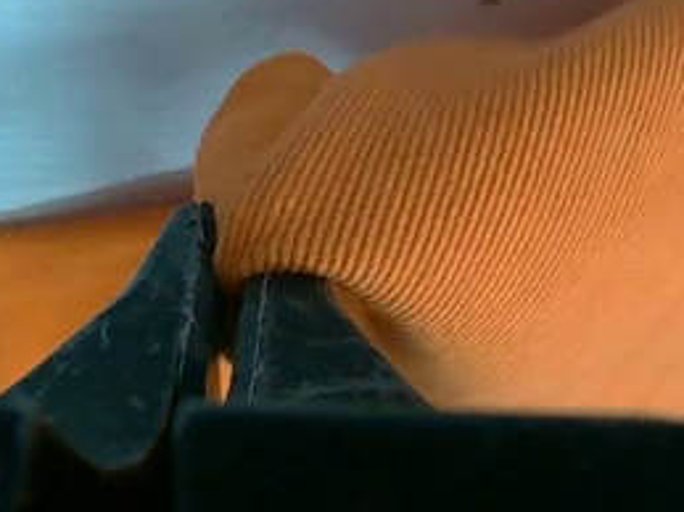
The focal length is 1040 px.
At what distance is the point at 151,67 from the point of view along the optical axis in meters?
0.216

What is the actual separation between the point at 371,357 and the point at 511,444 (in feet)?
0.192

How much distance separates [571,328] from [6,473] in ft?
0.460

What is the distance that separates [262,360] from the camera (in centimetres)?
9.1

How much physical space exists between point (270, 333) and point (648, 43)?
0.108 meters

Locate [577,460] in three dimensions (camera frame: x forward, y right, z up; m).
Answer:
(0.035, 0.007, -0.006)

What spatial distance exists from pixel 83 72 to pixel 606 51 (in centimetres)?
10.3

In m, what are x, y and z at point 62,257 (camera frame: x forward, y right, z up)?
(0.232, -0.063, 0.000)

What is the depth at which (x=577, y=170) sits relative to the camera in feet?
0.515

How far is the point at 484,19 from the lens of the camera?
0.263m

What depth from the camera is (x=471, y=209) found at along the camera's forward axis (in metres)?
0.139

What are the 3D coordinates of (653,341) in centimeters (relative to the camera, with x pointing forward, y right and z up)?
(21.0, 6.1, -1.6)

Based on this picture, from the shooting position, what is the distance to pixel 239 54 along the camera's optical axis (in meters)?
0.226

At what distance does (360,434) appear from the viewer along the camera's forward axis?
35mm

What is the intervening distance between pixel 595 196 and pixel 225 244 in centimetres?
6.5

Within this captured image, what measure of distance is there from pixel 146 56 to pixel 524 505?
7.56 inches

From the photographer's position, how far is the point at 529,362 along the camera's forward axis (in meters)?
0.164

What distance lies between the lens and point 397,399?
84mm
